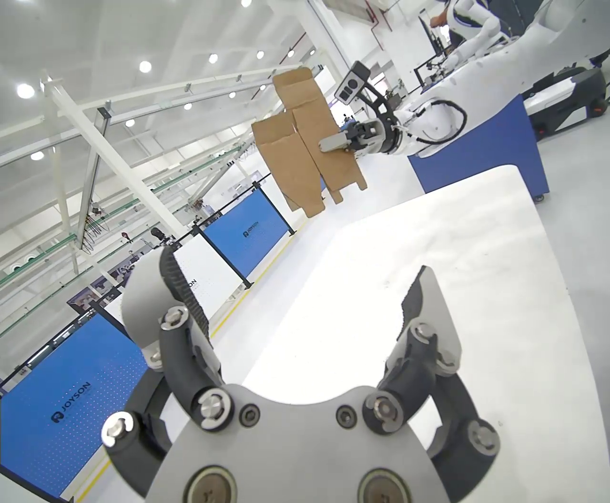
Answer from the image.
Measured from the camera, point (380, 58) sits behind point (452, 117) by five hundred fifty-one centimetres.
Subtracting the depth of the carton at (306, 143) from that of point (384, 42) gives five hundred fourteen centimetres.
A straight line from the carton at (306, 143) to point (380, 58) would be seven hundred ninety-four centimetres long.
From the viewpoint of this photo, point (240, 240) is three hundred sixty centimetres away.
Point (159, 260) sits ten centimetres from the camera.
